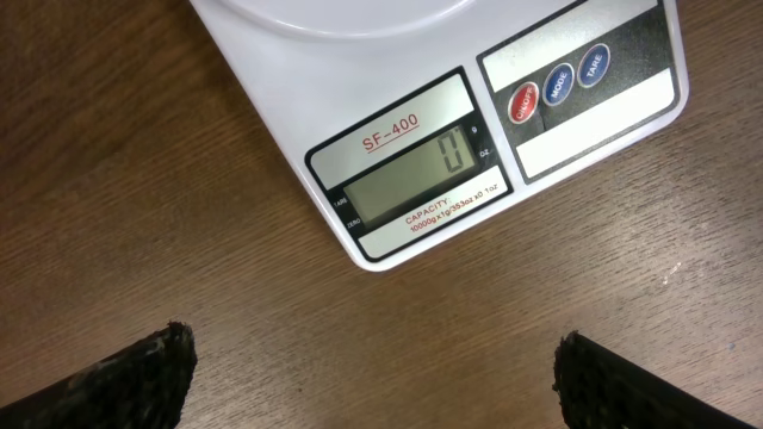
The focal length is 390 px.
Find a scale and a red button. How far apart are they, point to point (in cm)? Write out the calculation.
Scale: at (441, 103), depth ≈ 14.5 cm
Red button: at (522, 103), depth ≈ 14.8 cm
Difference across the image ≈ 3.2 cm
Depth difference = 14.8 - 14.5 = 0.3 cm
Distance = √(difference across the image² + depth difference²) = √(3.2² + 0.3²) = 3.2 cm
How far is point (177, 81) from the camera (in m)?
0.159
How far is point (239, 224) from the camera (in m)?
0.177
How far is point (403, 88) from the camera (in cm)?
14.2
